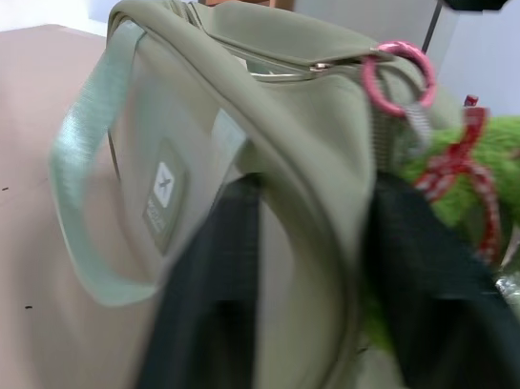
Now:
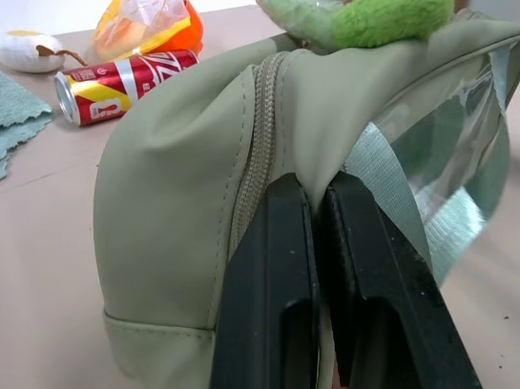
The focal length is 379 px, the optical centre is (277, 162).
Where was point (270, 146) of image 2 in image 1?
moved
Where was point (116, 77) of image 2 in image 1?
out of view
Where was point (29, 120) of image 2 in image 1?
out of view
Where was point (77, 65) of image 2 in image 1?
out of view
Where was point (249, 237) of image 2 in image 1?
on the gripper
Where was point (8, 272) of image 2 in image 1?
out of view
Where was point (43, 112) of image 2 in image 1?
out of view
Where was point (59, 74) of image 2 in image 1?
out of view
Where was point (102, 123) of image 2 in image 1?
out of view
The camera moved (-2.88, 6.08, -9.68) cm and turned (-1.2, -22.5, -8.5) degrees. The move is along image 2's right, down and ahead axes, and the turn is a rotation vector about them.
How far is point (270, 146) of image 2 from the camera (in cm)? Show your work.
Same point in image 1: it moved, so can't triangulate
Depth by eye ≈ 10.6 cm
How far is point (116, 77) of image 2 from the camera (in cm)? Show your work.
Same point in image 1: out of view, so can't triangulate
Depth by eye ≈ 36.2 cm
